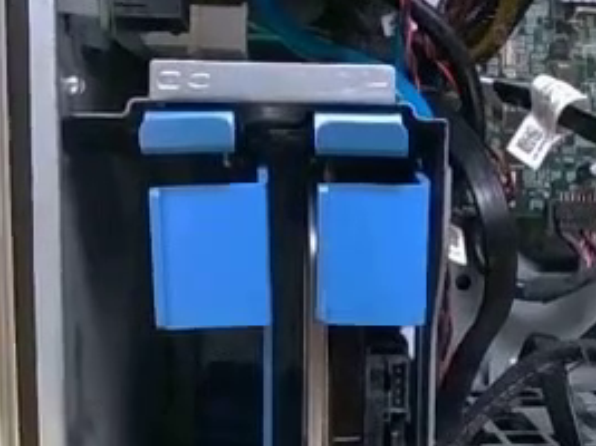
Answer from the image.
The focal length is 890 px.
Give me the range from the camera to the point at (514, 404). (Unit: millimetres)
Maybe 270 mm.
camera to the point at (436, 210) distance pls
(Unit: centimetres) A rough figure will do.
Maybe 17 cm.
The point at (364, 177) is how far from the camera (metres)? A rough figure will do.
Estimated at 0.16 m.
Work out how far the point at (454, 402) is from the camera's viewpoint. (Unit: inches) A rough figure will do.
Looks like 9 in.
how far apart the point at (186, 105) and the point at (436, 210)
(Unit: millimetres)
Best guess: 50 mm.
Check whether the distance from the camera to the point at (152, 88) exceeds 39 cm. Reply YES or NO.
NO
